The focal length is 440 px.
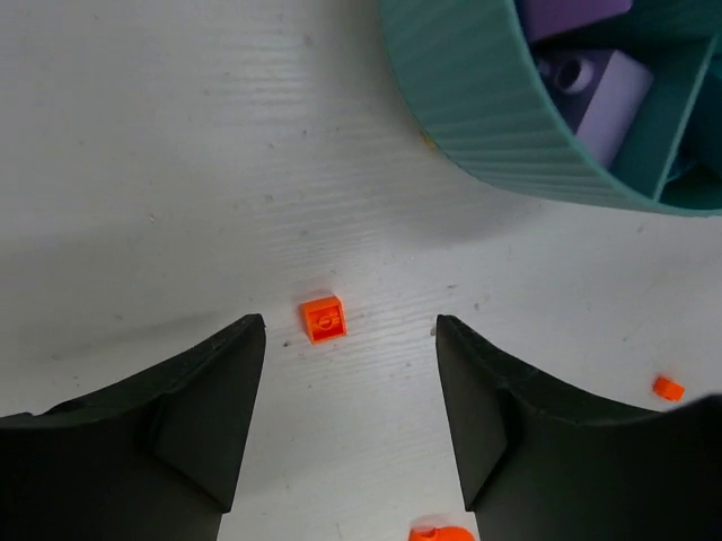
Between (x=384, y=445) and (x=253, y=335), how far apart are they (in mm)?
112

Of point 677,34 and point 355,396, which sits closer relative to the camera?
point 677,34

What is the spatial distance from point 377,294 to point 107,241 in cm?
10.9

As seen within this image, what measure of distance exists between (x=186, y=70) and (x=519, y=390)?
0.500ft

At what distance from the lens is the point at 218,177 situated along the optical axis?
168mm

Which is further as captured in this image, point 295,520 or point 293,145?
point 295,520

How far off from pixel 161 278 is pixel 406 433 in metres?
0.136

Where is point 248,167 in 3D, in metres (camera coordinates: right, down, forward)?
(-0.045, -0.042, 0.170)

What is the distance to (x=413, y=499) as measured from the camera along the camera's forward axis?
0.232 meters

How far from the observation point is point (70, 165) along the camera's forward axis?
0.152 metres

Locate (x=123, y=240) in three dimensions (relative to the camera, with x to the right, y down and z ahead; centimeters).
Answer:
(-9.0, -1.3, 16.3)

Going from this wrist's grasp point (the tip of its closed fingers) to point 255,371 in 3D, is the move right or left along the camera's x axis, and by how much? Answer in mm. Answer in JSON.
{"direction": "left", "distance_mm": 30}

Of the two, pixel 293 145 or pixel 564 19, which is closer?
pixel 564 19

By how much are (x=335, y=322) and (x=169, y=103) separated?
0.346ft

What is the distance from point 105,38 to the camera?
147mm

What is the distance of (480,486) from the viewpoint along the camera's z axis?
95 mm

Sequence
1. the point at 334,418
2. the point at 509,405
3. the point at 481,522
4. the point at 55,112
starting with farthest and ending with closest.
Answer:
the point at 334,418, the point at 55,112, the point at 481,522, the point at 509,405

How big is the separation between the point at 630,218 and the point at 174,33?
23.0 cm

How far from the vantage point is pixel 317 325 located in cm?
18.7

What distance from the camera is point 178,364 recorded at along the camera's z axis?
99 millimetres

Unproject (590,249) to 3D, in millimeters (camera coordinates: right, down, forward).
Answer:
(119, -14, 230)

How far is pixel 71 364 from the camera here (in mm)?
167

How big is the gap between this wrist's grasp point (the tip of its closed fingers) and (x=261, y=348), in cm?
3.1

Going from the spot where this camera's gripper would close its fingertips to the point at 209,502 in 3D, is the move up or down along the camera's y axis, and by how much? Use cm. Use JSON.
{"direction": "down", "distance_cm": 3.6}

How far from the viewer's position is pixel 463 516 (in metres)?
0.246

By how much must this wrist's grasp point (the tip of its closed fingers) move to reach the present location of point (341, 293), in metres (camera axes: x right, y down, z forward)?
(-0.004, -0.009, 0.044)

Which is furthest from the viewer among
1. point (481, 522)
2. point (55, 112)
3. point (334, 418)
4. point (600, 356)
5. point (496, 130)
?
point (600, 356)
